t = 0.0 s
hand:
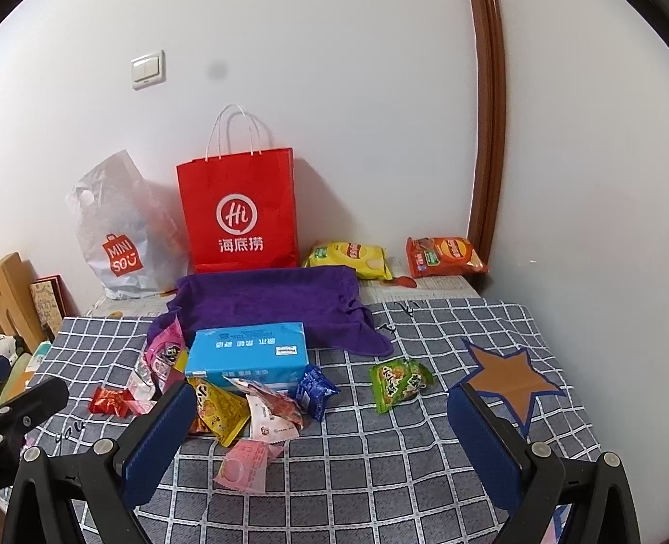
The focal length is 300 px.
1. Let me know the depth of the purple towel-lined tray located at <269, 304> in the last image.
Roughly 54.0 centimetres from the viewpoint.
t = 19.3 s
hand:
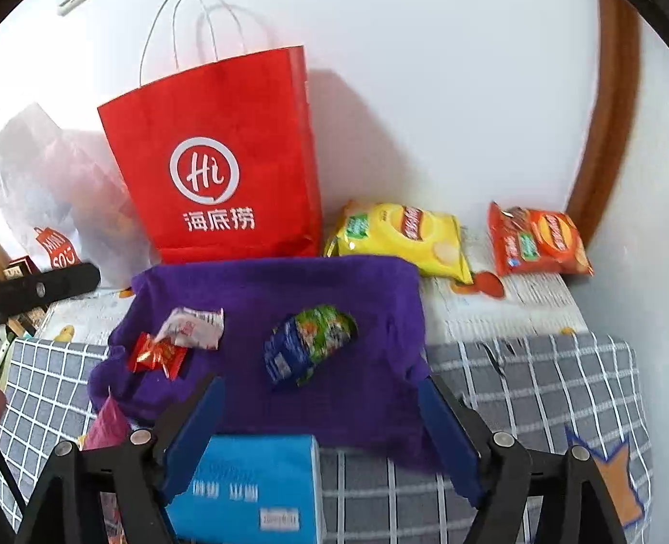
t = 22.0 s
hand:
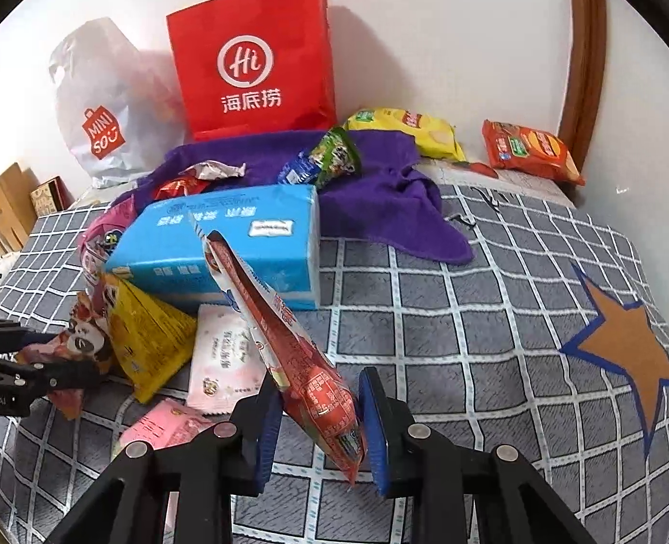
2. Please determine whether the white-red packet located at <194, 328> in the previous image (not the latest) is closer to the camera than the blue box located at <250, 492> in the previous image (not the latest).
no
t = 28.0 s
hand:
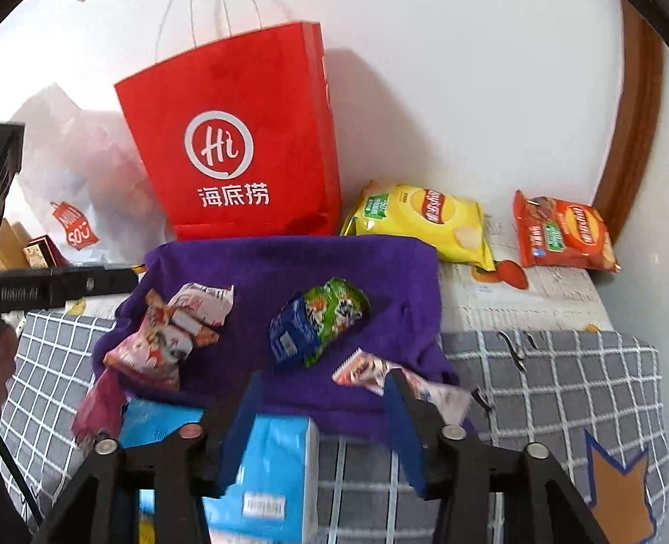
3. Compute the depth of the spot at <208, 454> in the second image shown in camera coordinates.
16.8 centimetres from the camera.
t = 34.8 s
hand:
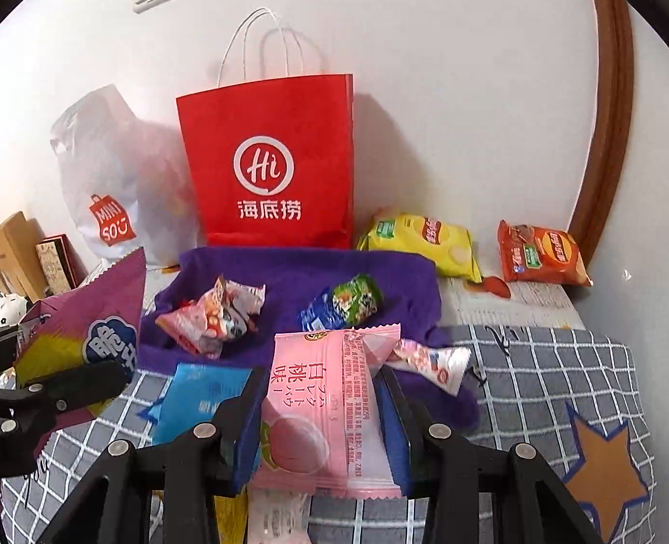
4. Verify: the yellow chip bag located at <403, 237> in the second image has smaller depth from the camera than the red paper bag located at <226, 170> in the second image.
no
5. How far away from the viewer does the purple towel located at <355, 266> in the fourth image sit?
The camera is 33.6 centimetres from the purple towel located at <355, 266> in the fourth image.
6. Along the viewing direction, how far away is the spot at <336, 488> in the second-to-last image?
The depth is 18.1 centimetres.
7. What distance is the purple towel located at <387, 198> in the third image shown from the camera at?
Maybe 23.7 centimetres.
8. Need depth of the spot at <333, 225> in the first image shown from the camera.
The depth is 71.0 centimetres.
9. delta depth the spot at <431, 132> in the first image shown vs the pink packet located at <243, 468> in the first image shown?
Around 40.1 centimetres, I think.
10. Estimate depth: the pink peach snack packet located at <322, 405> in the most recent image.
The pink peach snack packet located at <322, 405> in the most recent image sits about 9.1 centimetres away.
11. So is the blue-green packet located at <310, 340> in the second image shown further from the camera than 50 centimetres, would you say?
no
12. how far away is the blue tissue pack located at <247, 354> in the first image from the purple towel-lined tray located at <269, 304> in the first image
20.2 centimetres
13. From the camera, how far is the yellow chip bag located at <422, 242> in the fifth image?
Somewhere near 42.9 centimetres.
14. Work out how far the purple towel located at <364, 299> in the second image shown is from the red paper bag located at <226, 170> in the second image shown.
I'd say 21.2 centimetres.
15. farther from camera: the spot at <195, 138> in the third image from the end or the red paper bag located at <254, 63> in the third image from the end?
It would be the spot at <195, 138> in the third image from the end.
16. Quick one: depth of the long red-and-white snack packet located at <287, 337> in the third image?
Around 9.8 centimetres.
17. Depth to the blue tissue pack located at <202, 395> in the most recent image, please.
Depth: 20.5 centimetres.
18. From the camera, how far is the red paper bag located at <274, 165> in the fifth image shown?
I'd say 36.5 centimetres.
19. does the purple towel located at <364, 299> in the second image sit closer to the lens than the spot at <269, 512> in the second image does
no
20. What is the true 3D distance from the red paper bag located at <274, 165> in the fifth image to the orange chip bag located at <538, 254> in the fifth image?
Just about 43.5 centimetres.
